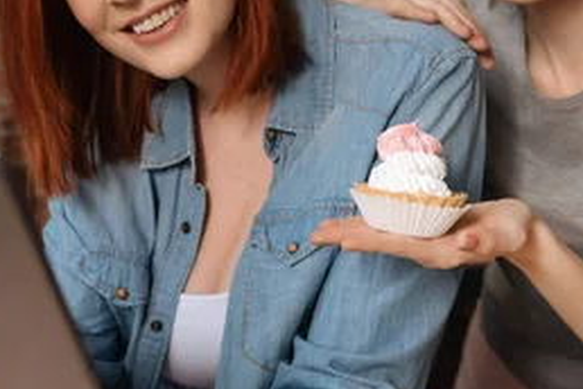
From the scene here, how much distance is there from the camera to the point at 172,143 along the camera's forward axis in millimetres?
1322

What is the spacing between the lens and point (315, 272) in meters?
1.16

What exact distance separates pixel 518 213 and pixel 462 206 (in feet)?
0.29

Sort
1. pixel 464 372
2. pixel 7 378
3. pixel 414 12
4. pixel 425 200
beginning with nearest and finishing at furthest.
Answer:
pixel 7 378 < pixel 425 200 < pixel 414 12 < pixel 464 372

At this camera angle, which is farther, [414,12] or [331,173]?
[414,12]

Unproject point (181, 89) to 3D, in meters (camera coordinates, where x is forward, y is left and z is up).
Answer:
(1.35, 0.12, 0.11)

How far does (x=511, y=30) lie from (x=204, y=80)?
1.45 ft

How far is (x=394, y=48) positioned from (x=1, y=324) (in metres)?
0.66

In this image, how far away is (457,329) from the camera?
2083 millimetres

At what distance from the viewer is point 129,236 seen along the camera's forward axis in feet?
4.22

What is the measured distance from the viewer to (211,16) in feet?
4.06

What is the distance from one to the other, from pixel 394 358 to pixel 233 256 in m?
0.26

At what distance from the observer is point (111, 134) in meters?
1.34

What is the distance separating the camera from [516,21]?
159 cm

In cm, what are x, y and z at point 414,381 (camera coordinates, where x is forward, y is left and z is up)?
(114, -11, -17)

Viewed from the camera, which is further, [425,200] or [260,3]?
[260,3]

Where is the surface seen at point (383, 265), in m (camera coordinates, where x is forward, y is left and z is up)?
(1.12, -0.08, -0.06)

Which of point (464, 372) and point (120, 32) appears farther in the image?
point (464, 372)

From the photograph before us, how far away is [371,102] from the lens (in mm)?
1235

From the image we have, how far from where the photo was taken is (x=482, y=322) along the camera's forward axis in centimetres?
179

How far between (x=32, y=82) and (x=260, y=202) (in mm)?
266

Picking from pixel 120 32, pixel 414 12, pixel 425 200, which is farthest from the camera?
pixel 414 12

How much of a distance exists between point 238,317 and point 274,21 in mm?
297
